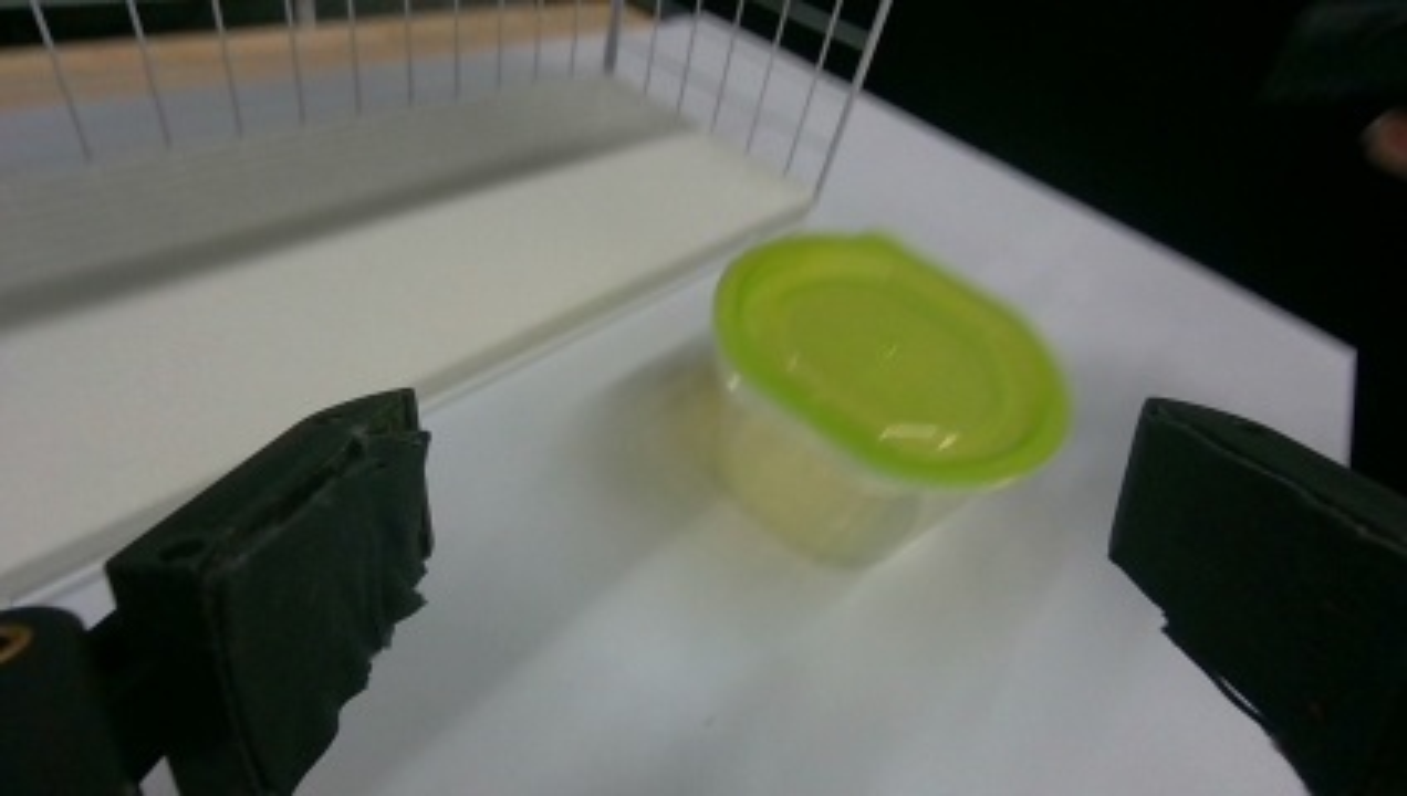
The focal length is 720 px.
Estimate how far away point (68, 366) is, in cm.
19.1
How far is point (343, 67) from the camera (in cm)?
37.4
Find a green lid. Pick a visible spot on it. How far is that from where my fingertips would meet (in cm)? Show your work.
Where the fingertips would meet: pixel (765, 446), depth ≈ 11.4 cm
Green lid: pixel (890, 356), depth ≈ 21.0 cm
Ahead = object depth − fingertip depth = 21.0 − 11.4 = 9.6 cm
Right of the fingertips ≈ 4.5 cm
Down from the fingertips ≈ -2.0 cm
Straight-line distance = √(ahead² + right² + down²) = √(9.6² + 4.5² + (-2.0)²) = 10.8 cm
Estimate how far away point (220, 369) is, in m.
0.203
